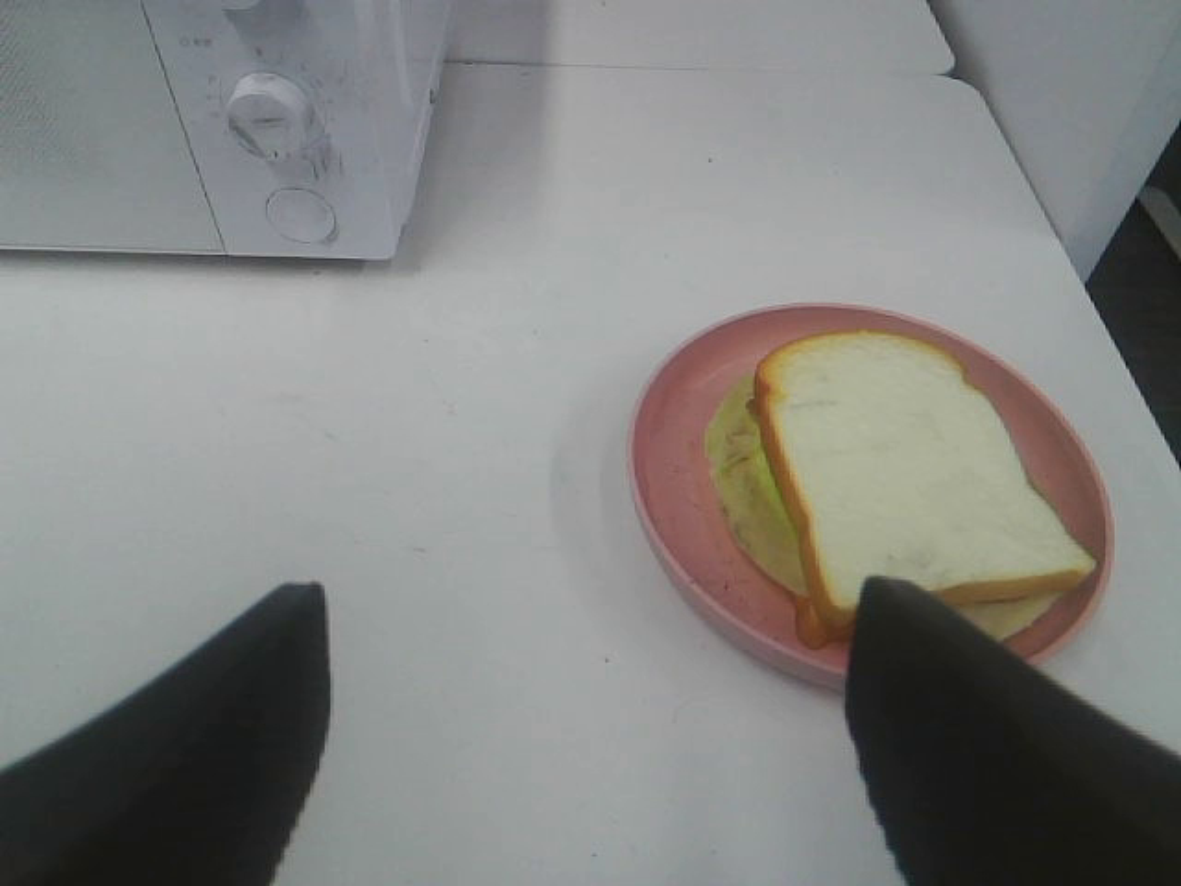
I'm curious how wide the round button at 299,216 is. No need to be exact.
4 cm

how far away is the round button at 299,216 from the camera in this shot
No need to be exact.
49 cm

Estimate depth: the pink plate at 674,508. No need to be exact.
42 cm

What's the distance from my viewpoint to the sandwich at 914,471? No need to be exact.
38 cm

